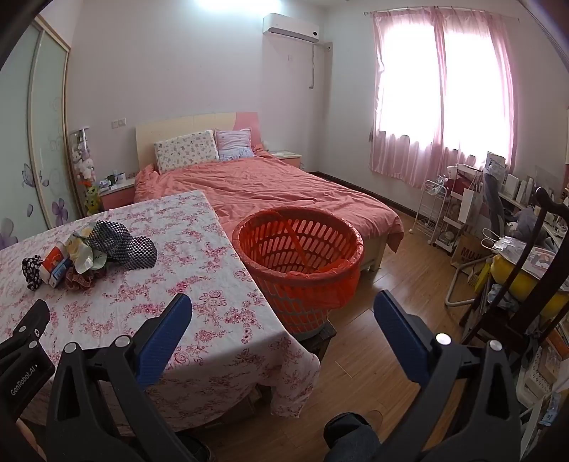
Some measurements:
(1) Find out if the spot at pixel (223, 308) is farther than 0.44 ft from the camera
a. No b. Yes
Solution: b
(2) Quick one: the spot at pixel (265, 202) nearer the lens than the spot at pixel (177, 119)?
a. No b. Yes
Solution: b
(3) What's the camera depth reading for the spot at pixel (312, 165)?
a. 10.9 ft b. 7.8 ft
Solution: a
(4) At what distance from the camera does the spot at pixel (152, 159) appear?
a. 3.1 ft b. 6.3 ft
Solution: b
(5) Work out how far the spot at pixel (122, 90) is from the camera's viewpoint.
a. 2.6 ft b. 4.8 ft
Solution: b
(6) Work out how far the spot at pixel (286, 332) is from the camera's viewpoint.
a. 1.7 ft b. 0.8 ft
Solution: b
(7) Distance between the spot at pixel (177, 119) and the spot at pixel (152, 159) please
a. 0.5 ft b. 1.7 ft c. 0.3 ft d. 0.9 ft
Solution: b
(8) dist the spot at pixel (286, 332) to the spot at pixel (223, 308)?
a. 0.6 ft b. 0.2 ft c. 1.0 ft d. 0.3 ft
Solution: d
